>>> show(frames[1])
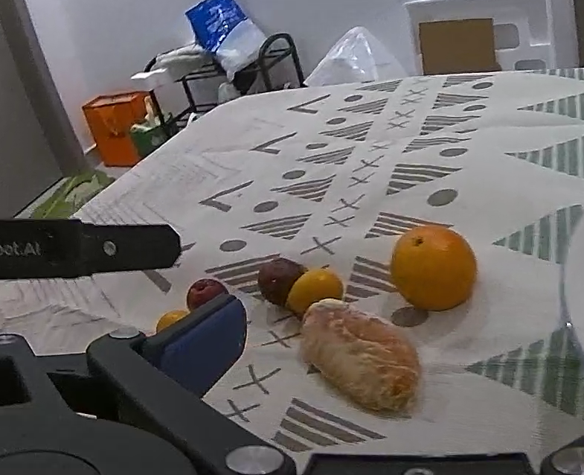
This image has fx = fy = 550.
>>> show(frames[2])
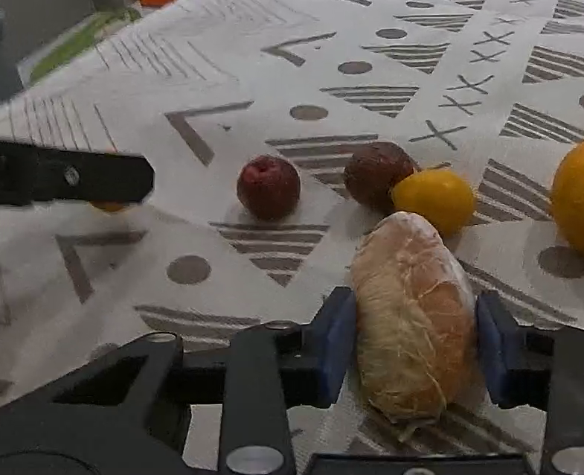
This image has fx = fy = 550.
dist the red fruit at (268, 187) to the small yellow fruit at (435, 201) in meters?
0.064
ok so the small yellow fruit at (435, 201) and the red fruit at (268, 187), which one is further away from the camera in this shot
red fruit
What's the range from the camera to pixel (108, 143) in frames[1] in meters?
2.612
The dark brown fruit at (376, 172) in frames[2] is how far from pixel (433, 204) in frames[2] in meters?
0.026
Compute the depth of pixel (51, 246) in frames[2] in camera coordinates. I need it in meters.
0.232
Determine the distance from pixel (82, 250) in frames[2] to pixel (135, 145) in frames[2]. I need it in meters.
0.068
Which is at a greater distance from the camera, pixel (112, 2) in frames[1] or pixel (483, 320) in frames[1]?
pixel (112, 2) in frames[1]
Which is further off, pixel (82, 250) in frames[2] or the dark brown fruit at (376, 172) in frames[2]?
pixel (82, 250) in frames[2]
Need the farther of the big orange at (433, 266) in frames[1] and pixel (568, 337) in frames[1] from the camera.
big orange at (433, 266) in frames[1]
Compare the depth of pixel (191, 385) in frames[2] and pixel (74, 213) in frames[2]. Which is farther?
pixel (74, 213) in frames[2]
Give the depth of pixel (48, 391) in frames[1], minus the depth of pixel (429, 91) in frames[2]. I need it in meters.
-0.175
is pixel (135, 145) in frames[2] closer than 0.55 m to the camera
Yes.
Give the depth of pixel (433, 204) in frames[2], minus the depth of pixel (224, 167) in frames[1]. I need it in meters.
-0.293
